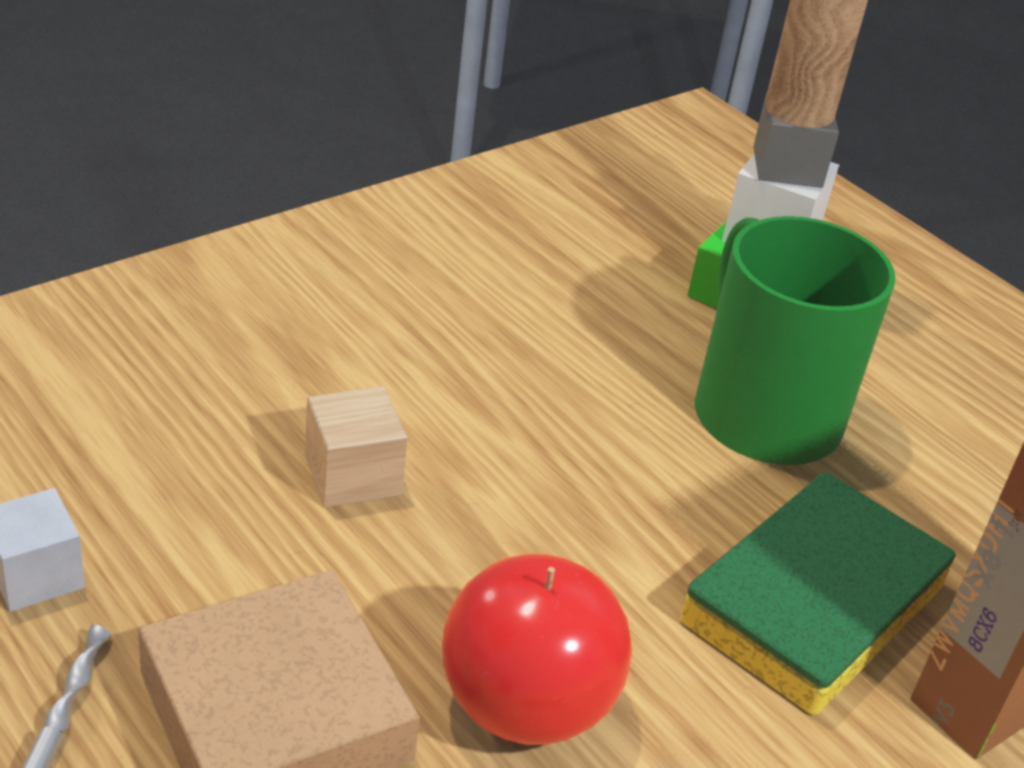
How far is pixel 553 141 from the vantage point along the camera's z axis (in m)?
0.98

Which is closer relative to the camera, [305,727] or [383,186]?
[305,727]

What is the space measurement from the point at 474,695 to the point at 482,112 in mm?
1969

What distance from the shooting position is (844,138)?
8.297 feet

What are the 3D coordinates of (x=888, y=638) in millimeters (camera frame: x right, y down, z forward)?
(167, 113, 661)

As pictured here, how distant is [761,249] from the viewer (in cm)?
75.8

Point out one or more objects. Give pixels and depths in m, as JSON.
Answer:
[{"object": "mug", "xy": [787, 346], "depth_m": 0.709}, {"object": "block", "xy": [355, 446], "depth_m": 0.674}]

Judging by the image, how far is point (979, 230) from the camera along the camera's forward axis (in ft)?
7.69

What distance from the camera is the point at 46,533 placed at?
24.30 inches

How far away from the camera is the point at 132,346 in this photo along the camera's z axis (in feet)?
2.52

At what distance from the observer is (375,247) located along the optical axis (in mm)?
863

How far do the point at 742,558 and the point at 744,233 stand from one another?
169 mm

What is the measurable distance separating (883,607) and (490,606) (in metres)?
0.19

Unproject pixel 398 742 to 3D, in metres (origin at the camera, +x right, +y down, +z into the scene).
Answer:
(-0.044, 0.139, 0.575)

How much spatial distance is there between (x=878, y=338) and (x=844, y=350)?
14.7 cm

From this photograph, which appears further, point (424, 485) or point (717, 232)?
point (717, 232)

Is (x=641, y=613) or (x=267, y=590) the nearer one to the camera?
(x=267, y=590)

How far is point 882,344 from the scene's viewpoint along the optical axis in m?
0.85
